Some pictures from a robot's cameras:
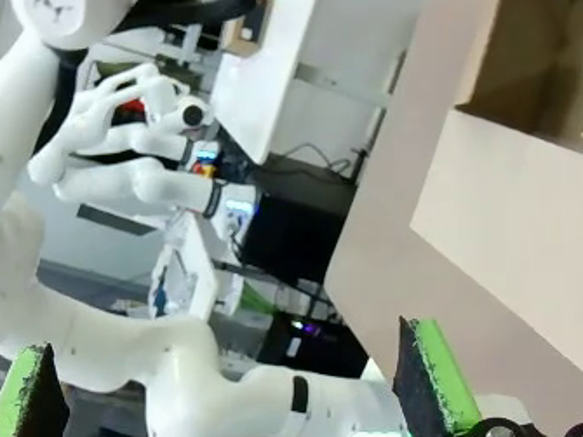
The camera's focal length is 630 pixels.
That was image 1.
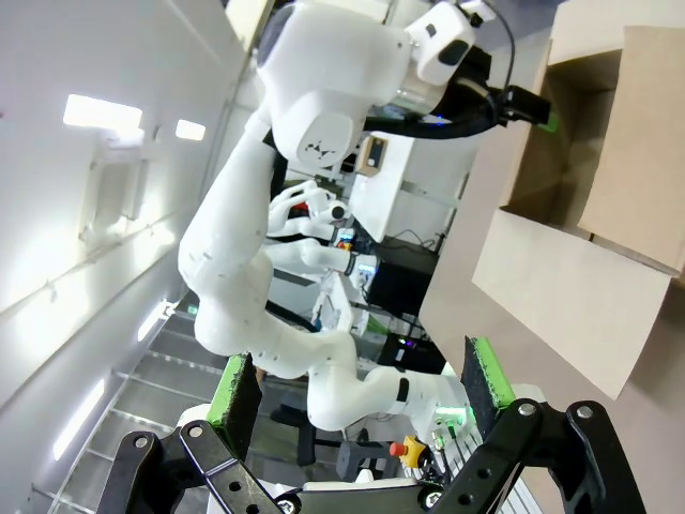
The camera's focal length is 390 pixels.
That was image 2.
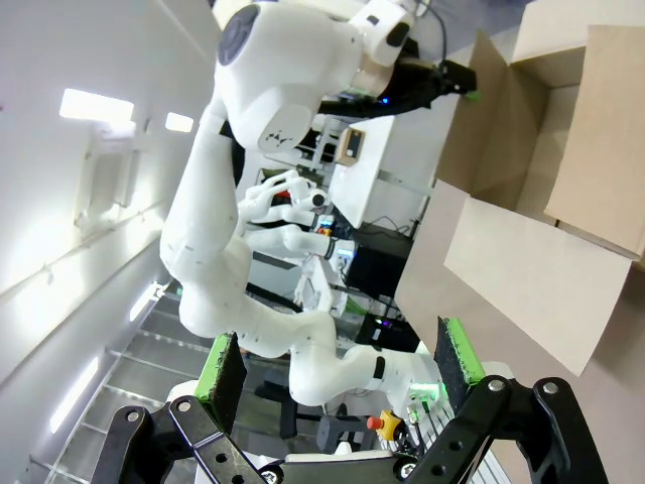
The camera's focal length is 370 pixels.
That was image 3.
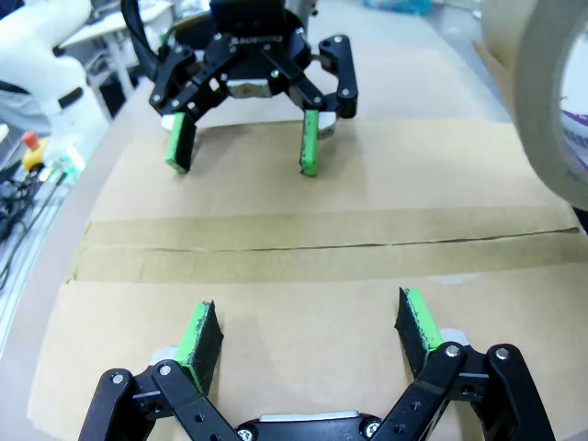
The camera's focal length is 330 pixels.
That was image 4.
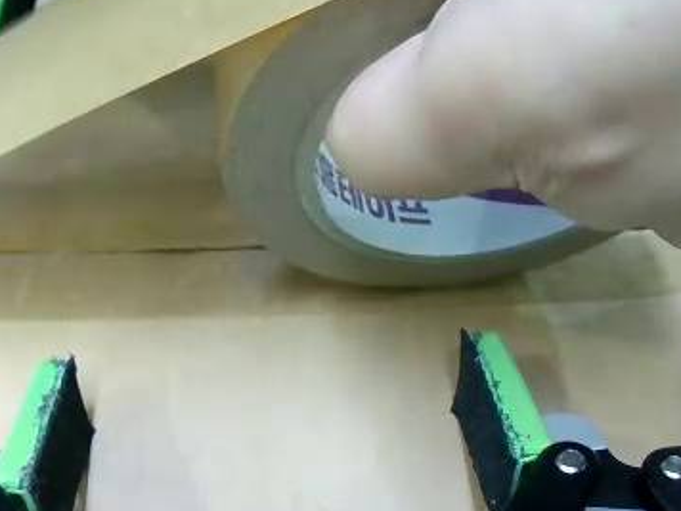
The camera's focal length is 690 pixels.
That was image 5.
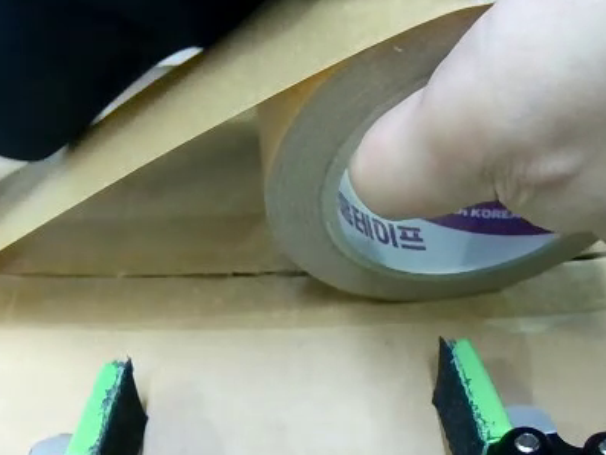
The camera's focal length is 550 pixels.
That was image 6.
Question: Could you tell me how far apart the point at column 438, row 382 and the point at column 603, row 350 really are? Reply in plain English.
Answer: A string stretched from the point at column 438, row 382 to the point at column 603, row 350 would measure 0.055 metres.

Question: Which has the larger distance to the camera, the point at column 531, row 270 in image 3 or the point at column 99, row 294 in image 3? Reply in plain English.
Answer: Comparing the point at column 531, row 270 in image 3 with the point at column 99, row 294 in image 3, the object at greater depth is the point at column 99, row 294 in image 3.

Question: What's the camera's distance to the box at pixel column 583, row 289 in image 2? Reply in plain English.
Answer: The camera depth at the box at pixel column 583, row 289 in image 2 is 0.356 metres.

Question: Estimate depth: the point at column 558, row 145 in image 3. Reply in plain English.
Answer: Along the camera's viewing axis, the point at column 558, row 145 in image 3 is 0.492 metres out.

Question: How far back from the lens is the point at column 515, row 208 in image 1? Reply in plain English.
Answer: In camera coordinates, the point at column 515, row 208 in image 1 has a depth of 0.471 metres.

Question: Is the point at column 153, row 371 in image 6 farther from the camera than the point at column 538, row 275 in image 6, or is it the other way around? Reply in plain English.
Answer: When the point at column 153, row 371 in image 6 and the point at column 538, row 275 in image 6 are compared by camera distance, the farther is the point at column 538, row 275 in image 6.

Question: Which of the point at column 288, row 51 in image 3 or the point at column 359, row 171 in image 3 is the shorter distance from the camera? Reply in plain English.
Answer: Between the point at column 359, row 171 in image 3 and the point at column 288, row 51 in image 3, the nearer to the camera turns out to be the point at column 288, row 51 in image 3.

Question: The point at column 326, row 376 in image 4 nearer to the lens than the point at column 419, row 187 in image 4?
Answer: yes

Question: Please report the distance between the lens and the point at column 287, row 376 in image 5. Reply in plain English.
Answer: The depth of the point at column 287, row 376 in image 5 is 0.155 metres.

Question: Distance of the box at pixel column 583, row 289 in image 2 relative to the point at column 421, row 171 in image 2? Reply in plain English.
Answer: The distance of the point at column 421, row 171 in image 2 from the box at pixel column 583, row 289 in image 2 is about 3.328 metres.

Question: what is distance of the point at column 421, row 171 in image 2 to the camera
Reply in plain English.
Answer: The camera depth at the point at column 421, row 171 in image 2 is 3.525 metres.

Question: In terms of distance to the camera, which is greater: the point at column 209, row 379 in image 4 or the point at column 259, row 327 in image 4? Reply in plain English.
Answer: Checking the point at column 209, row 379 in image 4 against the point at column 259, row 327 in image 4, the farther from the camera turns out to be the point at column 259, row 327 in image 4.

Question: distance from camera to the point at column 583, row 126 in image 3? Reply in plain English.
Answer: Relative to the camera, the point at column 583, row 126 in image 3 sits at a depth of 0.299 metres.

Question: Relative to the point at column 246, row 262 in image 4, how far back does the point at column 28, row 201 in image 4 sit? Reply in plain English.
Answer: The depth of the point at column 28, row 201 in image 4 exceeds that of the point at column 246, row 262 in image 4 by 0.384 metres.

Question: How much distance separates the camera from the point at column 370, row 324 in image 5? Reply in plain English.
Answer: The camera depth at the point at column 370, row 324 in image 5 is 0.160 metres.

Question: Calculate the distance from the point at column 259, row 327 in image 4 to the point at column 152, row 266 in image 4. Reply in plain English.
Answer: The straight-line distance between the point at column 259, row 327 in image 4 and the point at column 152, row 266 in image 4 is 0.075 metres.

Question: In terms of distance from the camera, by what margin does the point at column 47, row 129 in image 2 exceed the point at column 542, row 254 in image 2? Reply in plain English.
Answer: The depth of the point at column 47, row 129 in image 2 exceeds that of the point at column 542, row 254 in image 2 by 0.914 metres.

